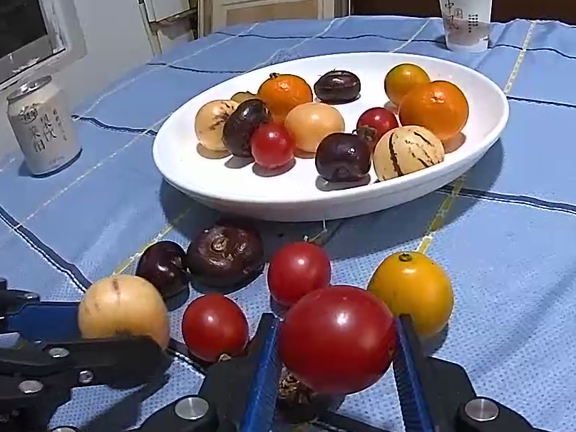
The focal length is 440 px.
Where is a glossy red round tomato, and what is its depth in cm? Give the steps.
Pixel: (337, 338)
Edges: (279, 340), (396, 340)
Apparent size = 396 - 279 = 117 px
Actual size ≈ 3.1 cm
Distance from the camera = focal length · actual size / apparent size = 440 · 3.1 / 117 = 11.7 cm
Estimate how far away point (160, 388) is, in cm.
17.5
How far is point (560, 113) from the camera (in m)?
0.340
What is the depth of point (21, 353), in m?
0.115
